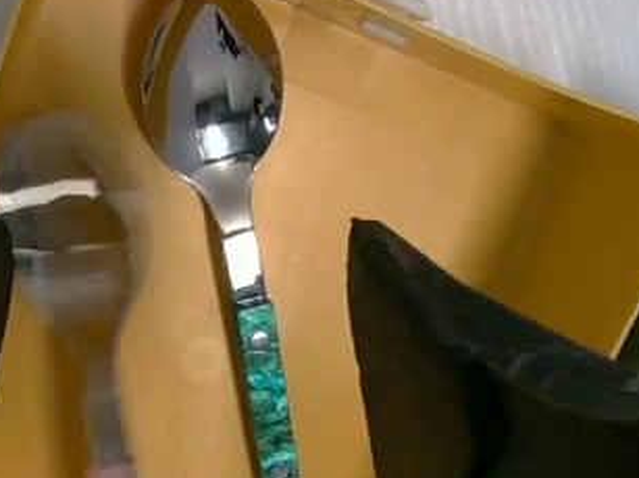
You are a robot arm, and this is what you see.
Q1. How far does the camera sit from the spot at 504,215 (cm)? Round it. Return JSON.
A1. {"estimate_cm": 28}

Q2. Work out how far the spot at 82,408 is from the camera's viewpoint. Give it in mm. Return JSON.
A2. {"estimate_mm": 252}

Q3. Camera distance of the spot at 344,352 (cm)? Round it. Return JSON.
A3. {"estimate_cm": 28}

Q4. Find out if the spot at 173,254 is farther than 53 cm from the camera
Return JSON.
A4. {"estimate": false}

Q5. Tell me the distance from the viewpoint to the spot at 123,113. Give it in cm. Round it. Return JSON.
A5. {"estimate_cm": 23}

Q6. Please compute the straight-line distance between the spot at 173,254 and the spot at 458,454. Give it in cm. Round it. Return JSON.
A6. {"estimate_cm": 18}

